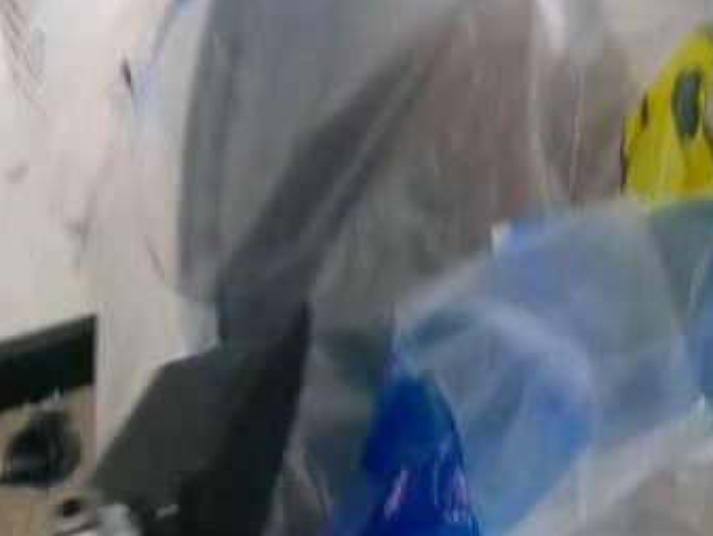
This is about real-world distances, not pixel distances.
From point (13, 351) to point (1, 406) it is 4 cm.
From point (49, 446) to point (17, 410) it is 3 cm.
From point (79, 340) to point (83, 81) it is 24 cm.
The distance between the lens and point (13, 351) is 54 cm.
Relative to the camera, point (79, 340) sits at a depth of 55 cm.
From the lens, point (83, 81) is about 35 cm away.
